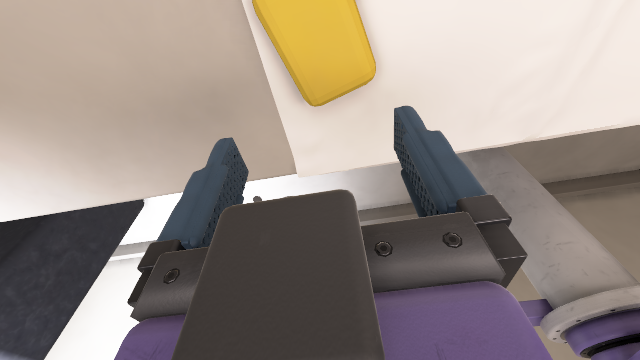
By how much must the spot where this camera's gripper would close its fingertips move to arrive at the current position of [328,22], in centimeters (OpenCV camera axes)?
(1.1, -12.4, 8.1)

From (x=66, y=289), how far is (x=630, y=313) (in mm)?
1616

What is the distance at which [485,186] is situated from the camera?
540 mm

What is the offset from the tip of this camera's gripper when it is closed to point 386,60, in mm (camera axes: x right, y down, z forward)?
(80, -115, 138)

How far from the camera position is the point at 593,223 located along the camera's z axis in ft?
4.570

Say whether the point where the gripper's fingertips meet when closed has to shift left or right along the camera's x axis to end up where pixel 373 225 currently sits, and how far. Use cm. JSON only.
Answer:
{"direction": "right", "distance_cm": 1.9}

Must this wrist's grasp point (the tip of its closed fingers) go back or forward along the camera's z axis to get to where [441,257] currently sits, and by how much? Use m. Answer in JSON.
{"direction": "back", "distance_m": 0.093}

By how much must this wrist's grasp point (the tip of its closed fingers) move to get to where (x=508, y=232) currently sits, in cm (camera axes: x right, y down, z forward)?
(5.9, 3.9, -8.1)

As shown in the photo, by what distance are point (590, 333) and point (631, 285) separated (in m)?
0.087

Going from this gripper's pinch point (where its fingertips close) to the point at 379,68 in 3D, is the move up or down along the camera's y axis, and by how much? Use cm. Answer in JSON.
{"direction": "up", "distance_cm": 10.9}

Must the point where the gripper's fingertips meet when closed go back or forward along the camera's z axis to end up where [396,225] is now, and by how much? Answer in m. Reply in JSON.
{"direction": "back", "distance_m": 0.084}

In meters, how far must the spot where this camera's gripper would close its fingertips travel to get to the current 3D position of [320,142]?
0.211

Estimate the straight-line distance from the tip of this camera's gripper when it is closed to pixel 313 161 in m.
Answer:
0.229

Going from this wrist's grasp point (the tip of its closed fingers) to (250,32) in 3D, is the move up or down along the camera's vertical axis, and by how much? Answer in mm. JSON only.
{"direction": "up", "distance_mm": 134}

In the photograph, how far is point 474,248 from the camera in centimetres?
6.3

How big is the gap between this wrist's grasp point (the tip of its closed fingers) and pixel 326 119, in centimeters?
19.5

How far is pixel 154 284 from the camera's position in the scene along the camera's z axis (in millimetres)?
73

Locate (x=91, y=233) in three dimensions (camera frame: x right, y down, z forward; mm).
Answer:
(-1052, 246, 1171)

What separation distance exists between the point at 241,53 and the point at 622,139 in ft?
6.593

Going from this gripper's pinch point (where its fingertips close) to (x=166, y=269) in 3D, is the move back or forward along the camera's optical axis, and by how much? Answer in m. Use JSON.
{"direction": "back", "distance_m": 0.081}
